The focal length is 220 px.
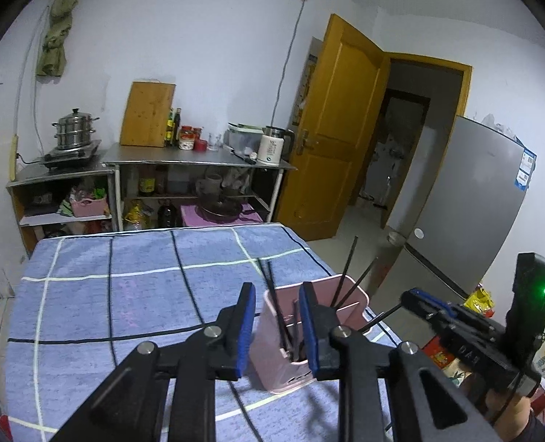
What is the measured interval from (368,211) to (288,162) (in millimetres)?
2339

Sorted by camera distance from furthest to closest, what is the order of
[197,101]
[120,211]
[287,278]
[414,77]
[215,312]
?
1. [414,77]
2. [197,101]
3. [120,211]
4. [287,278]
5. [215,312]

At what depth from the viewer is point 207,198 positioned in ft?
4.769

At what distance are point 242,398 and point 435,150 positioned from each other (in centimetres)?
300.1

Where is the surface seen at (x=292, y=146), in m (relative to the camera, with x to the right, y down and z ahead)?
(0.126, -0.481, 1.387)

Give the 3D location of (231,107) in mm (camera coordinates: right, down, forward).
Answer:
(-298, -829, 1463)

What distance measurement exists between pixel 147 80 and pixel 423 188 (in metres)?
3.026

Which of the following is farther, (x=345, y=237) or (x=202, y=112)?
(x=345, y=237)

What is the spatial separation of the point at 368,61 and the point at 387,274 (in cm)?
161.4

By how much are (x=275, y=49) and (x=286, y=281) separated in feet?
5.528

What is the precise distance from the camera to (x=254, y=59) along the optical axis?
1330mm

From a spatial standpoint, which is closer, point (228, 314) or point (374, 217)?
point (228, 314)

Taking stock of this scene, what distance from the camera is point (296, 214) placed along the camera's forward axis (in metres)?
1.809

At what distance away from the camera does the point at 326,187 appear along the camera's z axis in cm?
184.0

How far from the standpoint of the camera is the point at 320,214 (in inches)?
77.83

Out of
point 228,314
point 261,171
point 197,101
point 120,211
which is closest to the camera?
point 228,314

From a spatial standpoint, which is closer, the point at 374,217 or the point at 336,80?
the point at 336,80

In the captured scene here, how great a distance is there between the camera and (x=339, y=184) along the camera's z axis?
1.909m

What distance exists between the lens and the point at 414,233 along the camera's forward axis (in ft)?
3.330

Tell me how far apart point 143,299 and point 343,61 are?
1.772 meters

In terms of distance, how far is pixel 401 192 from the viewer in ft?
8.689

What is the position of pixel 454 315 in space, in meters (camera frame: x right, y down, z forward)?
(0.177, 0.090, 0.149)

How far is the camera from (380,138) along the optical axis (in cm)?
316.7
